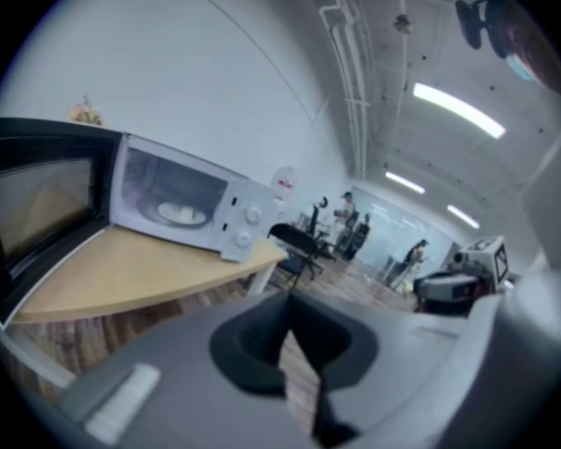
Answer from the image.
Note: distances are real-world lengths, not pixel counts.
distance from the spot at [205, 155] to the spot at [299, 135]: 1380 millimeters.
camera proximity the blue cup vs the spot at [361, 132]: Not in the image.
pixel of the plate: [180, 213]
